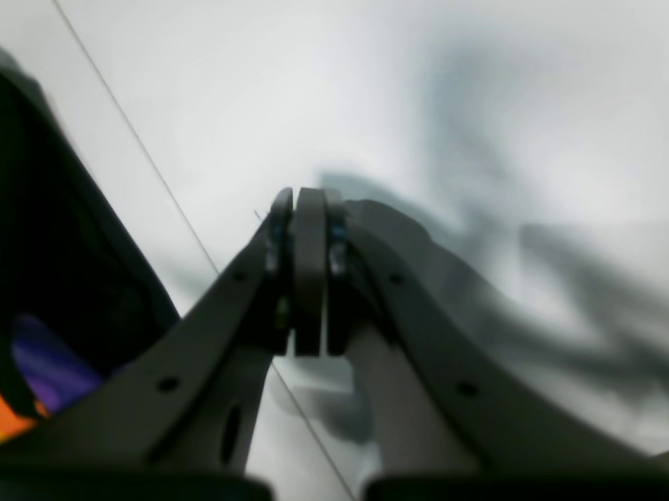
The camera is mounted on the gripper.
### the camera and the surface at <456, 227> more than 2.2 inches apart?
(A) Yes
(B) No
(A) Yes

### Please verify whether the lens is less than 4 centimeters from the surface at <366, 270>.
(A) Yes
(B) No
(B) No

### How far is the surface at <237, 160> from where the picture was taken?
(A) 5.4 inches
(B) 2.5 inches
(A) 5.4 inches

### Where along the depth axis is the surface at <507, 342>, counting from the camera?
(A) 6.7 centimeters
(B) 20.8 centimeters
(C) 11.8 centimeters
(C) 11.8 centimeters

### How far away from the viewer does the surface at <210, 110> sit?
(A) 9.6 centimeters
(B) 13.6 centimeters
(B) 13.6 centimeters

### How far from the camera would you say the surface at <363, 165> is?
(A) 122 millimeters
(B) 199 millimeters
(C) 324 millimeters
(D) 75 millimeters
(A) 122 millimeters

